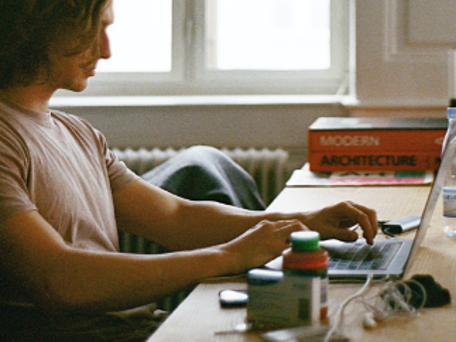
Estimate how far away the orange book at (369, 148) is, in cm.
200.4
